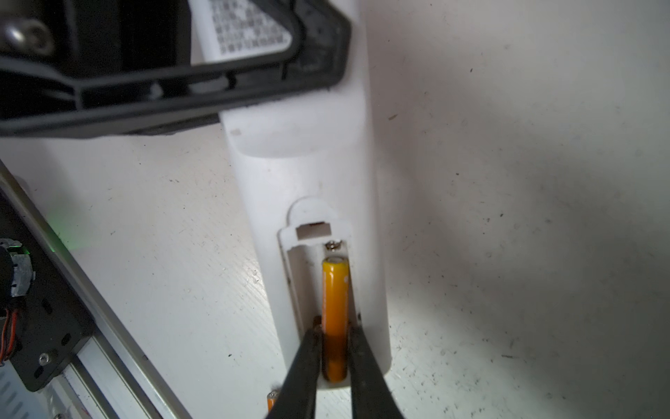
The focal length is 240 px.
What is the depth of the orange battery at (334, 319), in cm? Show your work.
Actual size: about 4.5 cm
Edges: (333, 382), (336, 256)
Size in pixels = sqrt((336 - 333)^2 + (382 - 256)^2) = 126 px
Depth = focal length * actual size / size in pixels = 240 * 4.5 / 126 = 8.6 cm
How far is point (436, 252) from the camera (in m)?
0.181
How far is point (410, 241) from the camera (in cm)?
18.5
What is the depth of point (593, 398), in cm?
15.8
